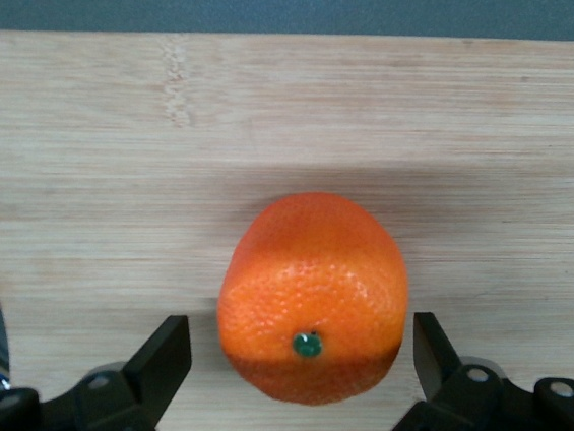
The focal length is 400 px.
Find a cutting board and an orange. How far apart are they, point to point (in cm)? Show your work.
Cutting board: pixel (498, 154), depth ≈ 16.0 cm
Orange: pixel (312, 304), depth ≈ 11.4 cm
Offset across the image ≈ 8.8 cm
Depth offset = 16.0 - 11.4 = 4.6 cm
Total distance = sqrt(offset across the image^2 + depth offset^2) = sqrt(8.8^2 + 4.6^2) = 9.9 cm
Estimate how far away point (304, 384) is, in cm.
12.1
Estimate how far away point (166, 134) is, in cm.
15.5
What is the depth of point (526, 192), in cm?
16.5
